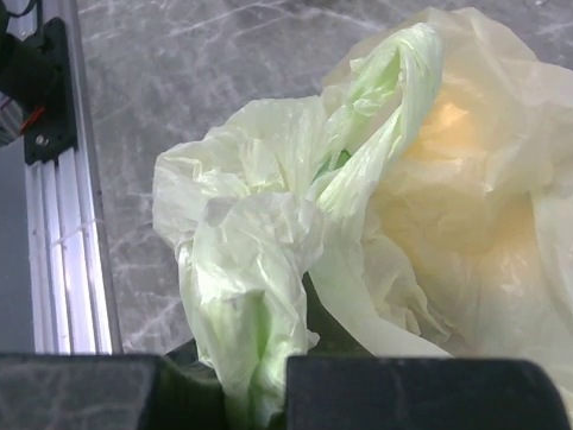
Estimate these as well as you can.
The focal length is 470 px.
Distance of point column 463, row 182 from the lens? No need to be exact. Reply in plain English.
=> Its depth is about 8 in.
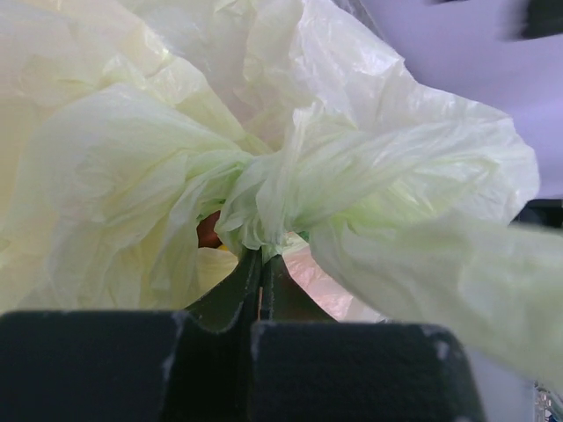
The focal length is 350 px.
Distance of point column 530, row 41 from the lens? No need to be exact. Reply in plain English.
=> Its depth is about 18 in.
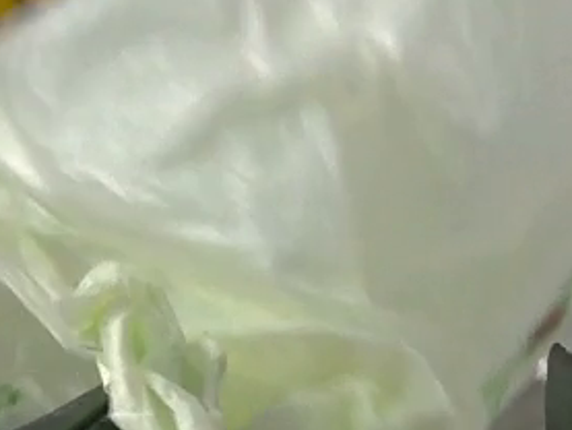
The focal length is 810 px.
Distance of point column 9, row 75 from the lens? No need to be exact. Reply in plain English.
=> Its depth is about 8 in.
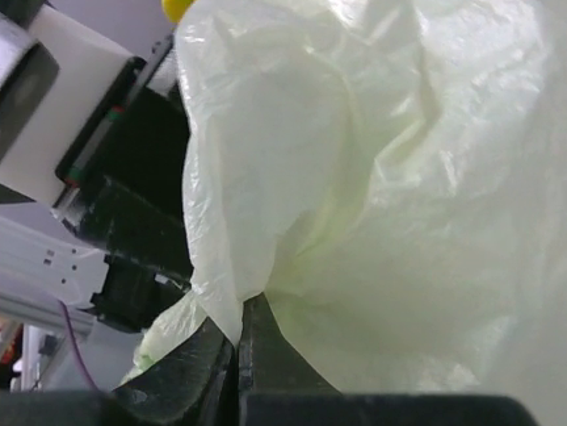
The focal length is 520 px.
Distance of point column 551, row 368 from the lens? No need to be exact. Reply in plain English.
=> Its depth is about 6 in.
